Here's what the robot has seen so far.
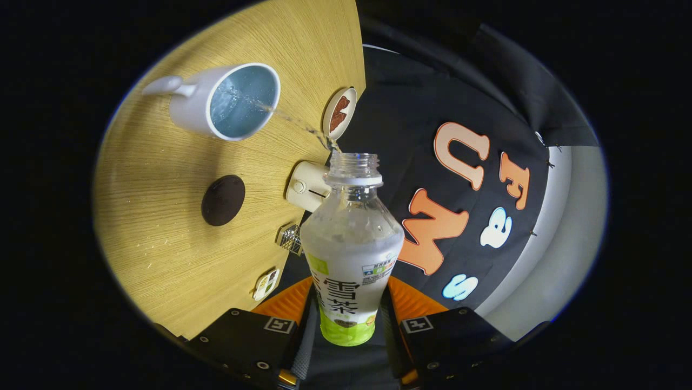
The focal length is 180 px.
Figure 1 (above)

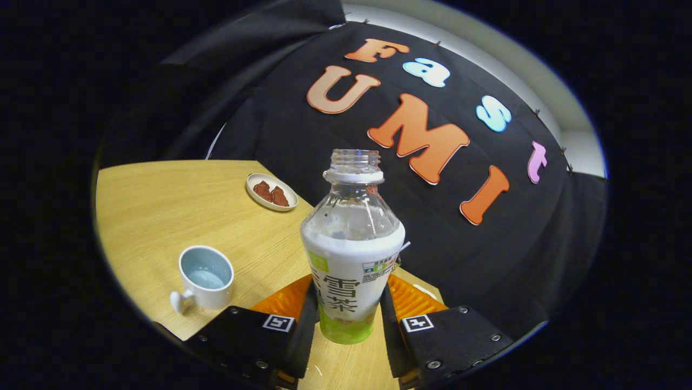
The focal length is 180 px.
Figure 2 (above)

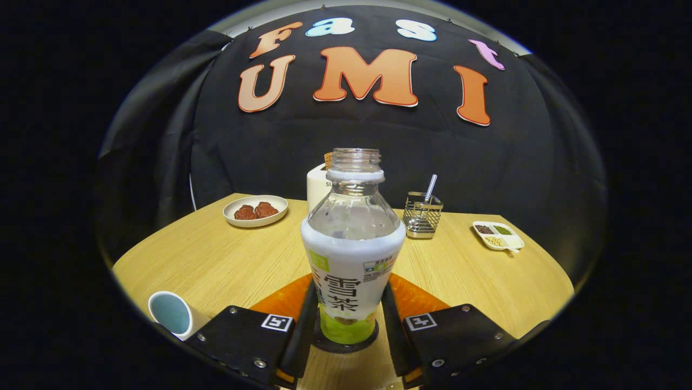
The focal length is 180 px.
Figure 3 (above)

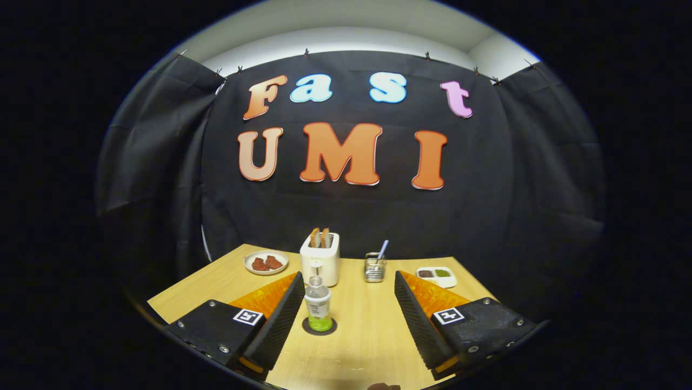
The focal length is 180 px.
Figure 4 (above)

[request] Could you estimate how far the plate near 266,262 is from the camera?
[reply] Maybe 66 centimeters.
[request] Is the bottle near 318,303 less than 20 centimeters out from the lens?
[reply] nope
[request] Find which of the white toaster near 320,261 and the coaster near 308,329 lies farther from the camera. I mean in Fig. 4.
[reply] That would be the white toaster.
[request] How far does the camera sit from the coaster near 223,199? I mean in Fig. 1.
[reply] Roughly 25 centimeters from the viewpoint.
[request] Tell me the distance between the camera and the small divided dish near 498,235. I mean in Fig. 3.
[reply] 33 centimeters, roughly.
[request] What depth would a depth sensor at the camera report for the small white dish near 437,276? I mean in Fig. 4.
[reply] Depth: 57 centimeters.
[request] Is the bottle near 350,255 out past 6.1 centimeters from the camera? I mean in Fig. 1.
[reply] yep
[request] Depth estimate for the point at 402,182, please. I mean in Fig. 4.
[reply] 75 centimeters.
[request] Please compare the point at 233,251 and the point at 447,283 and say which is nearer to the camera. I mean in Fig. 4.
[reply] the point at 447,283
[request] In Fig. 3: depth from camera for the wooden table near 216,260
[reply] It's about 28 centimeters away.
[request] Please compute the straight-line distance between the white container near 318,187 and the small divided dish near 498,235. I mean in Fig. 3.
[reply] roughly 46 centimeters
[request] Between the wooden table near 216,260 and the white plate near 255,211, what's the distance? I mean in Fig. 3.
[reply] Estimated: 22 centimeters.
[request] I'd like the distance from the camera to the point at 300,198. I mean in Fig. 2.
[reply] Roughly 74 centimeters.
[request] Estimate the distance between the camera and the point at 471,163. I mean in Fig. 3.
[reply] The camera is 51 centimeters from the point at 471,163.
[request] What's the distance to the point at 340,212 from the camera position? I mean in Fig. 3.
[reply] About 9 centimeters.
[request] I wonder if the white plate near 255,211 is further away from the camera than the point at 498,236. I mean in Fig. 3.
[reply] yep
